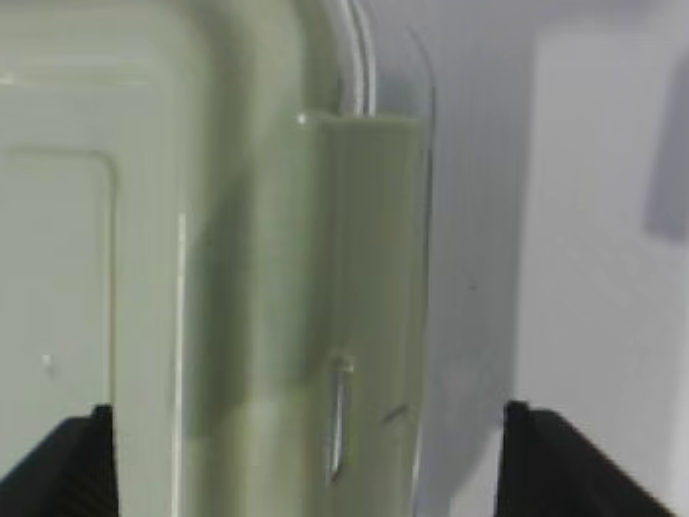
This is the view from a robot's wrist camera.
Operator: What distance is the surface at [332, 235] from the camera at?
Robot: 129 mm
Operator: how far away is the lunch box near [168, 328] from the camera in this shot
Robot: 136 mm
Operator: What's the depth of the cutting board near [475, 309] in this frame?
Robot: not in this picture
